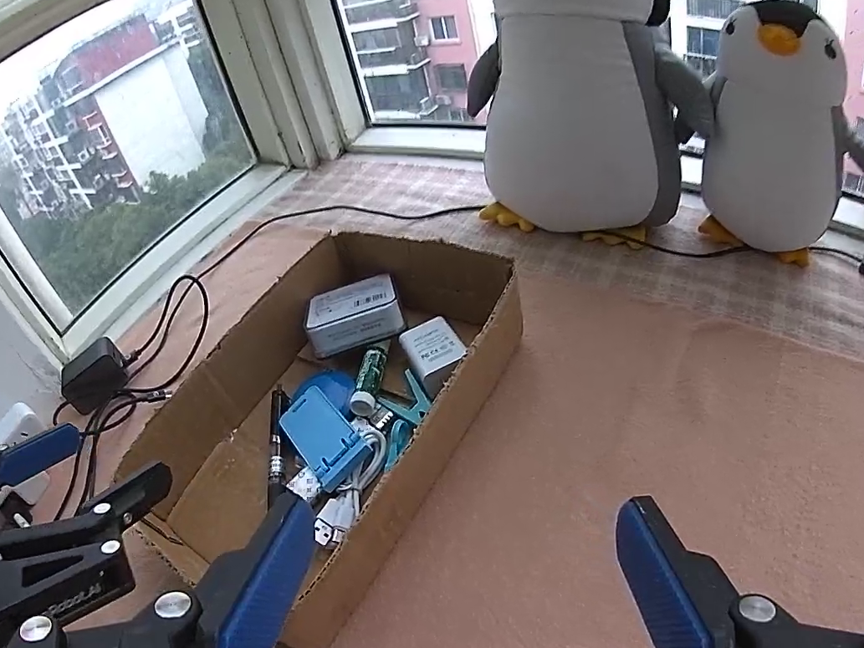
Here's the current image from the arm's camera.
**Question:** How far is the cardboard box from me, looking through this camera?
**Answer:** 30.7 centimeters

**Question:** How far is the blue phone stand from me, looking through this camera?
**Answer:** 30.9 centimeters

**Question:** How far is the white charger from me, looking through this camera?
**Answer:** 33.3 centimeters

**Question:** How far is the black pen from me, looking through this camera?
**Answer:** 31.7 centimeters

**Question:** How far is the grey tin from me, looking through this camera?
**Answer:** 34.0 centimeters

**Question:** Ignore everything else; how wide is the grey tin?
**Answer:** 6.7 centimeters

